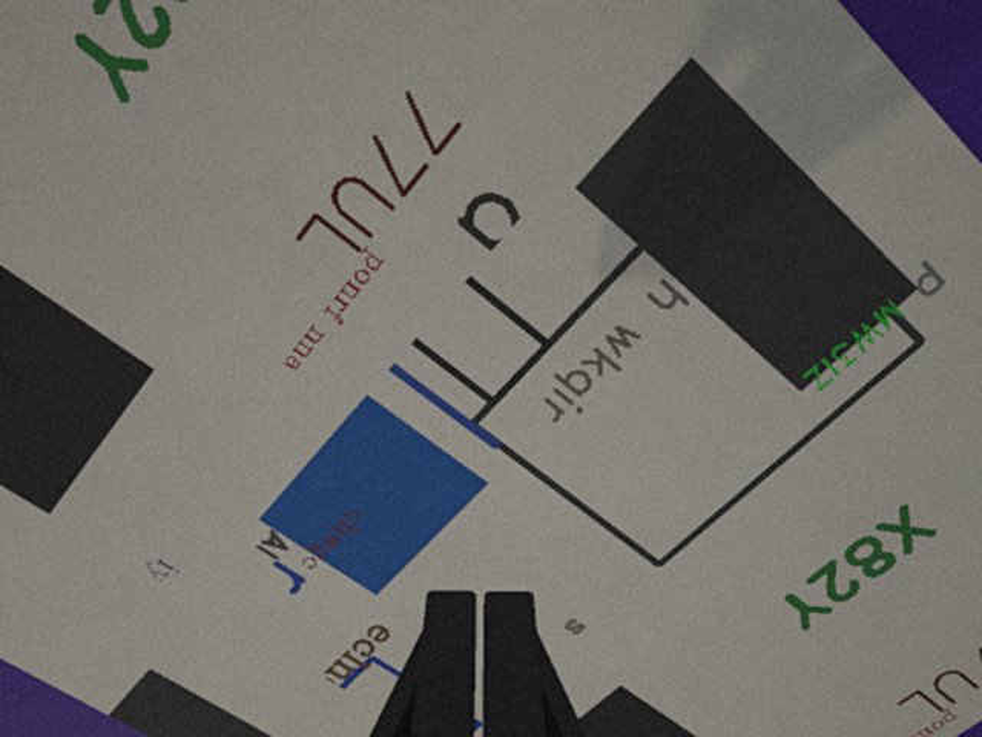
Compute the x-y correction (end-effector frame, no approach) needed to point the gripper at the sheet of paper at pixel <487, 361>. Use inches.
right: 0.0 in and up: 0.6 in
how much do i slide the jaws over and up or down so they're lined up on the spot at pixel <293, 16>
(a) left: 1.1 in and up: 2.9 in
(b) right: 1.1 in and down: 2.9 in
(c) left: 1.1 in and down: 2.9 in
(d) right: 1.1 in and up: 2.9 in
a
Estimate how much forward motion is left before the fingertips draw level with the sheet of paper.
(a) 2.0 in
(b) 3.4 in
a
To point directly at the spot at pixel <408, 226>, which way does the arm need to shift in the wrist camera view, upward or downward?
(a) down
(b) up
b
